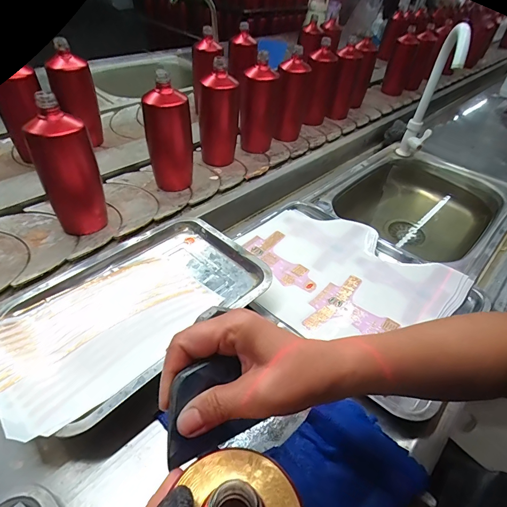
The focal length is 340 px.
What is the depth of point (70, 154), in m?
0.491
